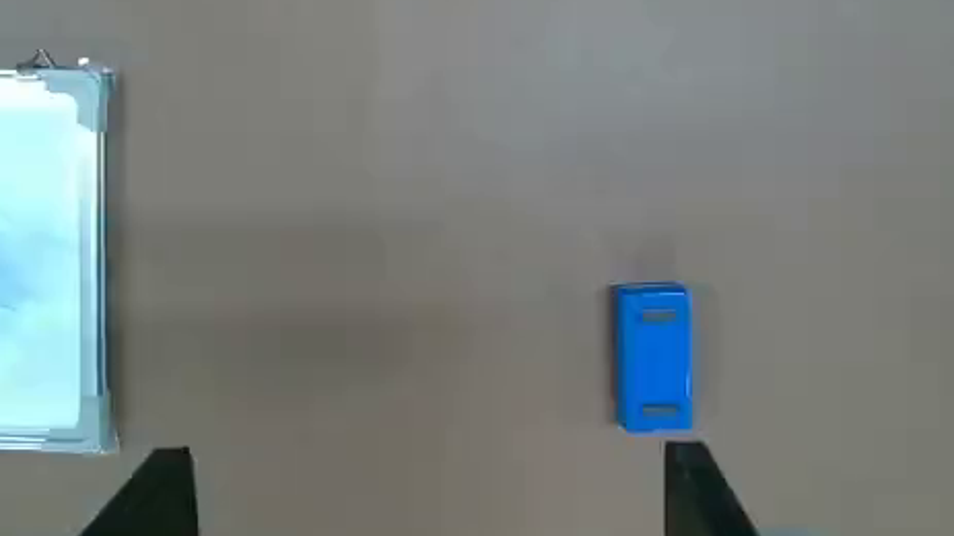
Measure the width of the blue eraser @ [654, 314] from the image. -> about 0.056 metres
